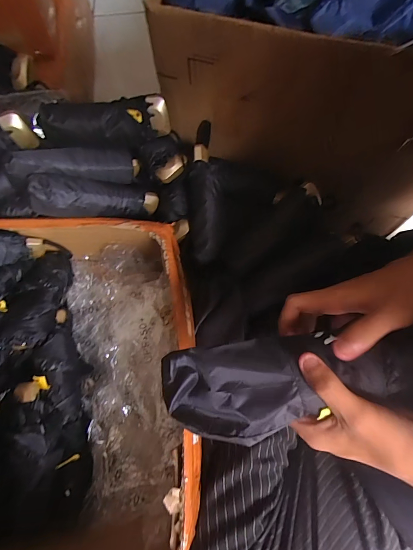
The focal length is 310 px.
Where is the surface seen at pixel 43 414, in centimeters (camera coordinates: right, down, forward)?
(-21.4, 18.3, 40.4)

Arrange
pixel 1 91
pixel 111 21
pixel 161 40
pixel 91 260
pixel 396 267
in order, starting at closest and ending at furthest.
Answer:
1. pixel 396 267
2. pixel 161 40
3. pixel 1 91
4. pixel 91 260
5. pixel 111 21

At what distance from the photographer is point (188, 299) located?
1.451ft

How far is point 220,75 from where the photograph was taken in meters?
0.38

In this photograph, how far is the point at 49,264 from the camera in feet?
1.64

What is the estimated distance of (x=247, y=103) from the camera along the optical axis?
1.317 ft

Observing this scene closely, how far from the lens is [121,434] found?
1.576ft

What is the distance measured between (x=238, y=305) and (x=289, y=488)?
23.3cm

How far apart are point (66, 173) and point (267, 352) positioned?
1.132 feet

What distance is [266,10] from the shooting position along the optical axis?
42.1 cm

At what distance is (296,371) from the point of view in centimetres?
23.5

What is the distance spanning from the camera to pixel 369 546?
33.5 centimetres

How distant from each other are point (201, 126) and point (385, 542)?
564 millimetres

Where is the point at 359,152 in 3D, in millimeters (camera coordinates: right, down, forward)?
(202, -162, 406)

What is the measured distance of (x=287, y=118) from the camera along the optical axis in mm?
390

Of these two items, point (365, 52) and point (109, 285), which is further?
point (109, 285)

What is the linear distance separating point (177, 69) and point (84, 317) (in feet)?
1.36

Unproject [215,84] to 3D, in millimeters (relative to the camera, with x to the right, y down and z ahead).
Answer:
(12, -245, 395)

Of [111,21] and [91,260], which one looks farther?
[111,21]

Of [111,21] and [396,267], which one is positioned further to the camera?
[111,21]

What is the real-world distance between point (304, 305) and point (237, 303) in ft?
0.55

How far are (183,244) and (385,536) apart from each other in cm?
42.4

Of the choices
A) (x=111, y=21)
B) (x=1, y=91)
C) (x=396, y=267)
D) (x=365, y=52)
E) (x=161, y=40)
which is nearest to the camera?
(x=396, y=267)
